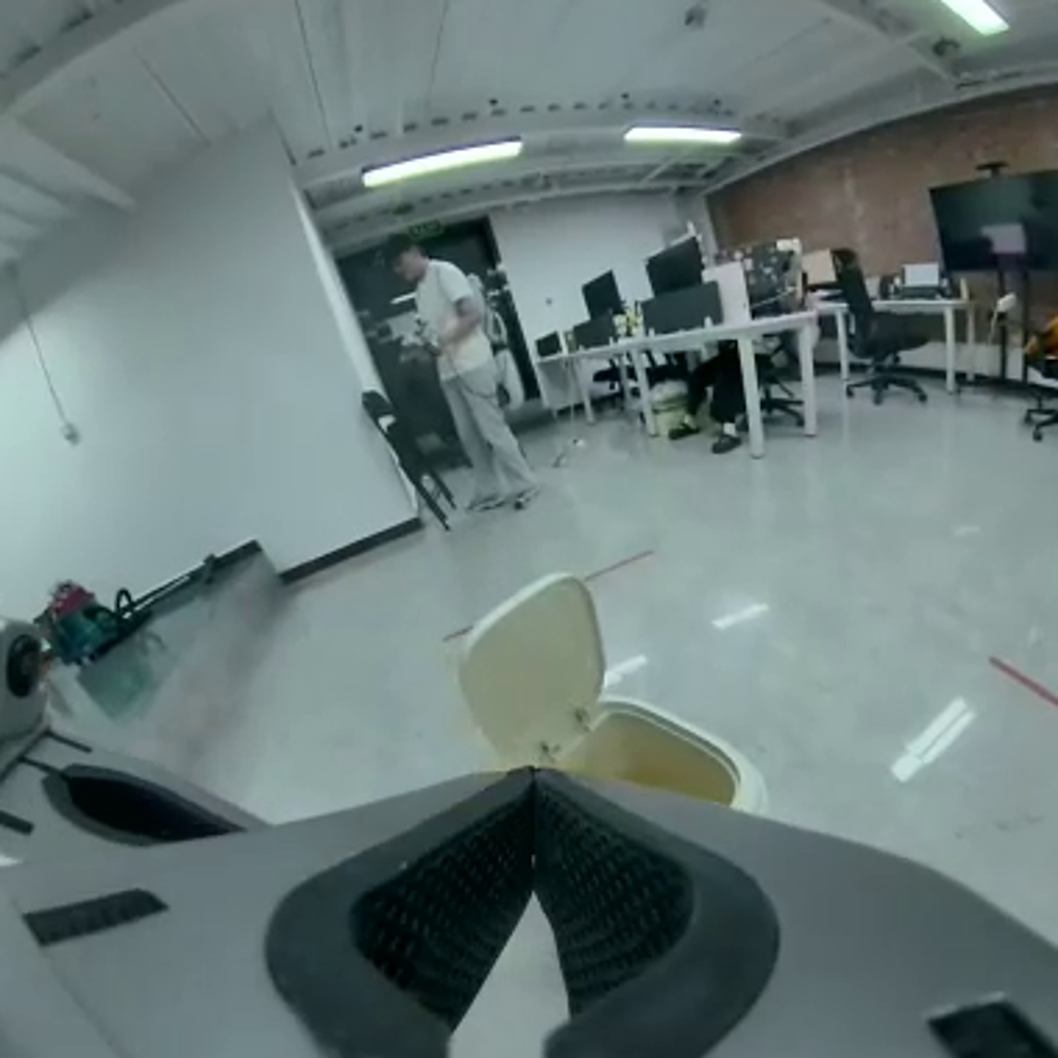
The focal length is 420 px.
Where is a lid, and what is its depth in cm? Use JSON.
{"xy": [530, 669], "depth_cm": 46.2}
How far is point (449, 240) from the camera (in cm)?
352.9
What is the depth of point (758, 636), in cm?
106.8
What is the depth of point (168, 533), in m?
2.209
